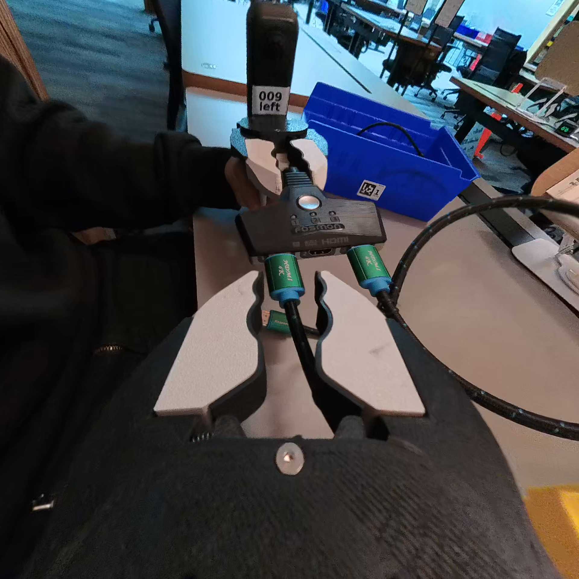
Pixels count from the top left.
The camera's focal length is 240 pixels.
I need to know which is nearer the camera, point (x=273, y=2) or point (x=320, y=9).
point (x=273, y=2)

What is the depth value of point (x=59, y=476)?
approximately 19.3 cm

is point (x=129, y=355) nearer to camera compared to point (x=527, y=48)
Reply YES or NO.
YES

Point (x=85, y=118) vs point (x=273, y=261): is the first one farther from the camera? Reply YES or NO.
YES

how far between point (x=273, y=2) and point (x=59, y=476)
approximately 42.1 cm

